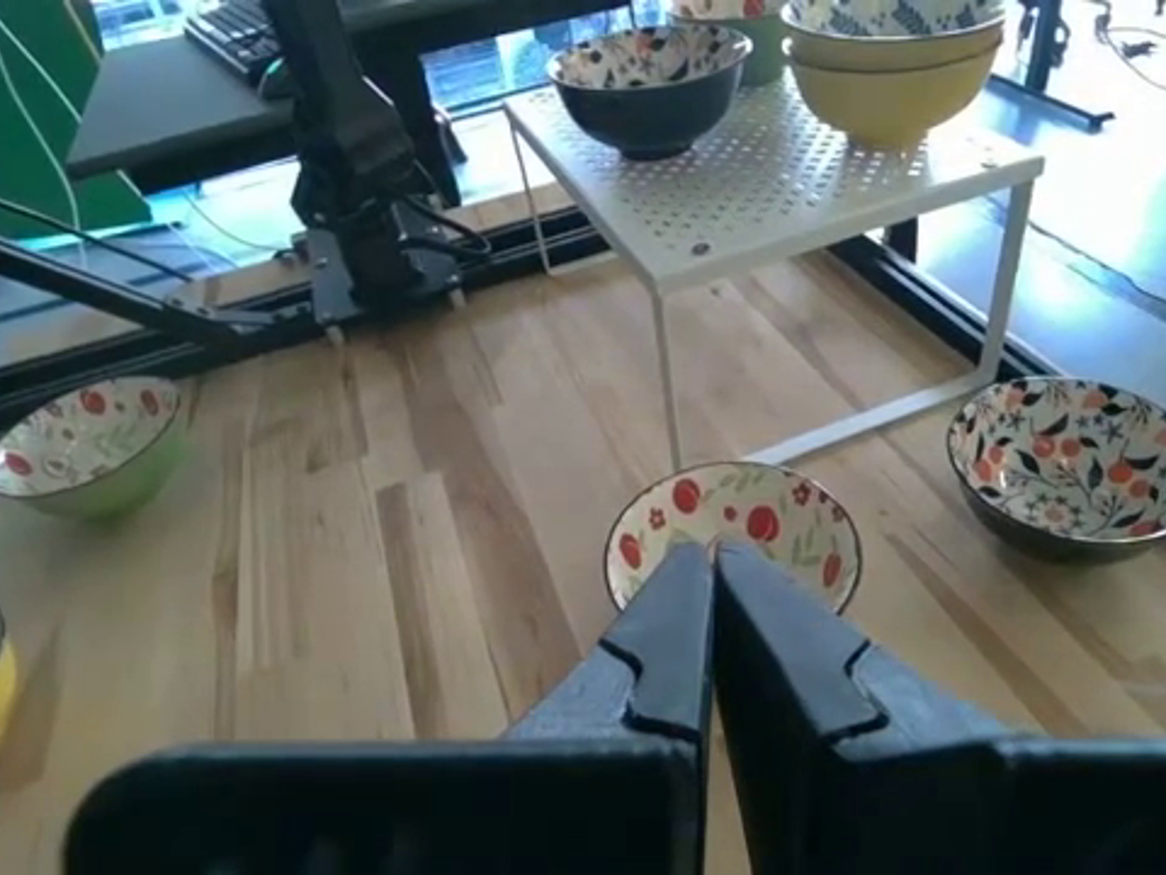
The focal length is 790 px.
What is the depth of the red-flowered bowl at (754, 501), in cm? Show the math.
Real size ≈ 12.1 cm
Edges: (611, 533), (856, 538)
Size in pixels = √((856 - 611)² + (538 - 533)²) = 245 px
Distance = focal length × real size / size in pixels = 790 × 12.1 / 245 = 39.0 cm
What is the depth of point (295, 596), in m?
0.460
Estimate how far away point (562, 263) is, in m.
0.725
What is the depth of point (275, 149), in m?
0.991
